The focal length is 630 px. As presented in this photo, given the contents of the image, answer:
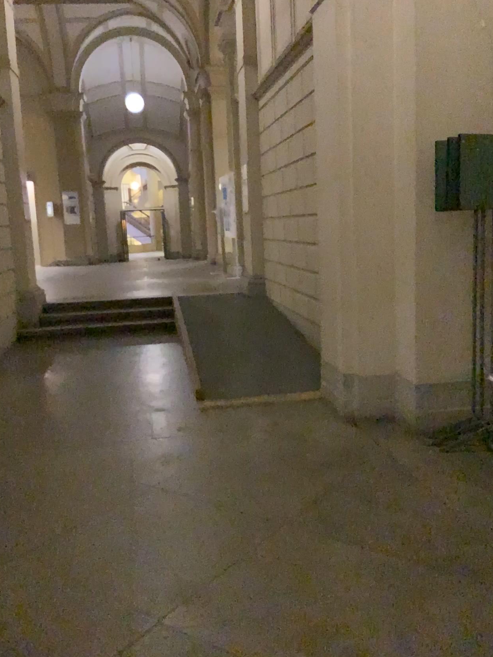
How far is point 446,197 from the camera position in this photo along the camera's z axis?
3.67 m

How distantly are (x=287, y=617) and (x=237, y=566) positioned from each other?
1.22ft

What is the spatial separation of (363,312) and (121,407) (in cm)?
195

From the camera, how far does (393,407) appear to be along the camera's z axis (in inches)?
168

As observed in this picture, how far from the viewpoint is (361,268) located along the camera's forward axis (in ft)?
14.0

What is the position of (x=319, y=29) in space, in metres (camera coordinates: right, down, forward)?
(0.48, -1.96, 4.07)

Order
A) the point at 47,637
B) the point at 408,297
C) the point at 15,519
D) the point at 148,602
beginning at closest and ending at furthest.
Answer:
1. the point at 47,637
2. the point at 148,602
3. the point at 15,519
4. the point at 408,297

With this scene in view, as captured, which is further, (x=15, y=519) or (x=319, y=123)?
(x=319, y=123)

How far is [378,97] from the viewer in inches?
159

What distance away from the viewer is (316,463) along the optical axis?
364 cm

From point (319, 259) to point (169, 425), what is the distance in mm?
1567

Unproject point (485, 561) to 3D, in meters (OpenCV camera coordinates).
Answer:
(0.95, 0.93, 2.57)

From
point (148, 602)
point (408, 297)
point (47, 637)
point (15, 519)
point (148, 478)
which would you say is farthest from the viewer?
point (408, 297)

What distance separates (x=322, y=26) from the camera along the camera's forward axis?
4.05 meters

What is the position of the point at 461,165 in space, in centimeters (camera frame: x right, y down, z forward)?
(120, -91, 349)

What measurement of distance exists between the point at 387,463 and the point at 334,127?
7.08ft

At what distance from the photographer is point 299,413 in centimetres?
457

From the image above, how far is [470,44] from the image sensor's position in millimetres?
3721

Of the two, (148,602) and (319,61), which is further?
(319,61)

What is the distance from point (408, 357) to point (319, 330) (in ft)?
2.63

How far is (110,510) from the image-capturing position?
3117mm

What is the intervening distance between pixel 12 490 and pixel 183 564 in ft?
4.14
